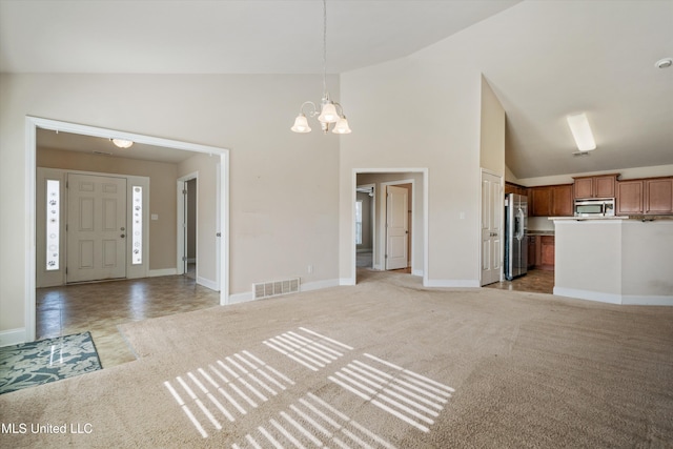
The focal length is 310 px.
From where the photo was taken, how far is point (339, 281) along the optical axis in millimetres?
5648

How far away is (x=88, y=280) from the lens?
605 cm

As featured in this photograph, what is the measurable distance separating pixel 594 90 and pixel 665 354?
14.3 ft

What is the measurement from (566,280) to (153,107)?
634 centimetres

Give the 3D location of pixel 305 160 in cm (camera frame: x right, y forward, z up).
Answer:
(-53, 521, 109)

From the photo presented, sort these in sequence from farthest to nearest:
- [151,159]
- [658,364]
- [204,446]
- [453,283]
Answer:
[151,159] > [453,283] > [658,364] > [204,446]

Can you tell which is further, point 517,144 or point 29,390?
point 517,144

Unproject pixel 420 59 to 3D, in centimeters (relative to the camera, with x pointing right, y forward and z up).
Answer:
(143, 523, 282)

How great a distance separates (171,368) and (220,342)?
1.84 ft

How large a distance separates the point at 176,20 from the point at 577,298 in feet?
20.4

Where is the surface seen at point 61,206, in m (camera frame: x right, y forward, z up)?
(-5.18, 5.78, 0.34)

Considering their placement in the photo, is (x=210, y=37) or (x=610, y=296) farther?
(x=610, y=296)

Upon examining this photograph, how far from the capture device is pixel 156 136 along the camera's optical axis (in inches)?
146

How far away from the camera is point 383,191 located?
7.49m

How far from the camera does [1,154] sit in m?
2.82

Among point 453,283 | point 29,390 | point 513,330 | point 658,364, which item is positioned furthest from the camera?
point 453,283

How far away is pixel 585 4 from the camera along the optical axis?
385 centimetres

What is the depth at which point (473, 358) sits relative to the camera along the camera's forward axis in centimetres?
256

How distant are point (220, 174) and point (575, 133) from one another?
6.84m

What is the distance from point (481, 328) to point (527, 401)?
55.4 inches

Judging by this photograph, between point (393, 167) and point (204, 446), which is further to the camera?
point (393, 167)

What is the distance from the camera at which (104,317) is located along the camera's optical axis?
151 inches

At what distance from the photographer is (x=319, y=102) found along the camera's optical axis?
17.1 feet
